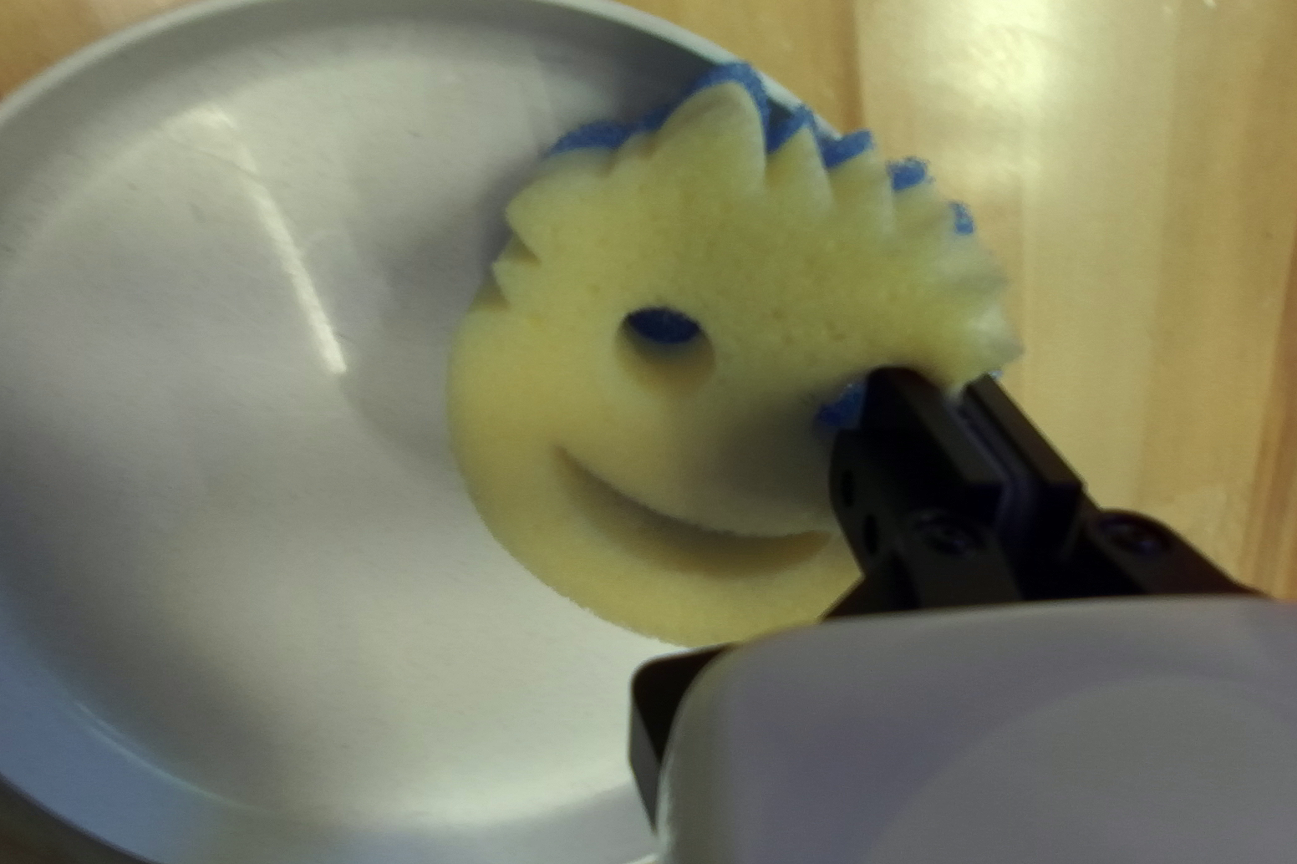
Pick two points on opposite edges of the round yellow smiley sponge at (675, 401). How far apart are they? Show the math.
Real span ≈ 10.1 cm
Endpoints: (546, 583), (866, 134)
Span in pixels = √((866 - 546)² + (583 - 134)²) = 551 px
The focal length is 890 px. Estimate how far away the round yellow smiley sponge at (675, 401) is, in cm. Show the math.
Depth = focal length · real span / span in pixels = 890 · 10.1 / 551 = 16.3 cm
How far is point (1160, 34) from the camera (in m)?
0.191
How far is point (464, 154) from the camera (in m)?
0.180
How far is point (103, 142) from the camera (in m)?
0.167
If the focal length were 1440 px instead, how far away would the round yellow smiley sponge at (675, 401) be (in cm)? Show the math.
Depth = focal length · real span / span in pixels = 1440 · 10.1 / 551 = 26.4 cm
